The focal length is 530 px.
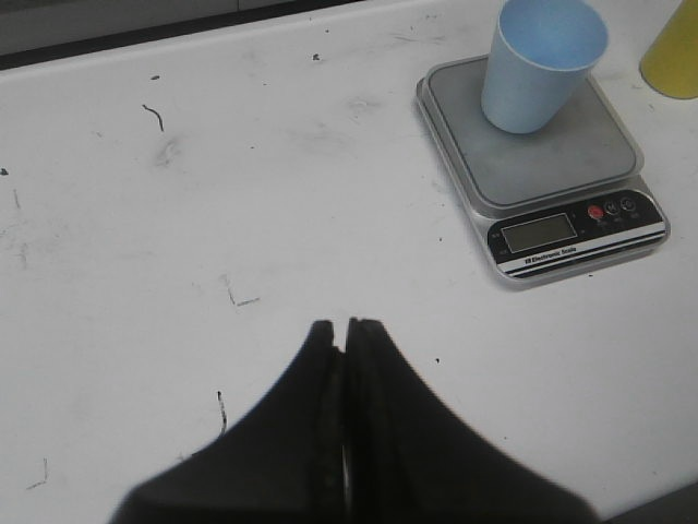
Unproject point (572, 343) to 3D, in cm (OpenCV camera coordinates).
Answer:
(16.0, 7.6, 38.8)

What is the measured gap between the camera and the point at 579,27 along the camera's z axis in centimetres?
37.8

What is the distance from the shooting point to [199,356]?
1.222ft

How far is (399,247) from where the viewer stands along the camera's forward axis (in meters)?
0.418

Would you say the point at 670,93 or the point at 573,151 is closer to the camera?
the point at 573,151

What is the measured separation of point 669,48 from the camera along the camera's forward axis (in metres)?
0.469

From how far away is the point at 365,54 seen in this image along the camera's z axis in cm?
50.9

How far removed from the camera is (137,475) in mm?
337

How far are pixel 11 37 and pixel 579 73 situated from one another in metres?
0.464

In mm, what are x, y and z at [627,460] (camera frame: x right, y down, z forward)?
(182, 145, 353)

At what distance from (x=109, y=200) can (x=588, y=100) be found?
0.396 metres

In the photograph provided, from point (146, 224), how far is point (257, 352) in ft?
0.447

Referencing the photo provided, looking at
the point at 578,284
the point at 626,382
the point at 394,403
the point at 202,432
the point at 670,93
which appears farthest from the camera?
the point at 670,93

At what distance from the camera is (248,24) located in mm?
520

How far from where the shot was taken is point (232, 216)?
1.388 ft

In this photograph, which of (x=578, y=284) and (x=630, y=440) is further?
(x=578, y=284)

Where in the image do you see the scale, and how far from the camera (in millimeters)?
(567,175), 412 millimeters

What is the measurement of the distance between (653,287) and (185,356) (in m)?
0.350
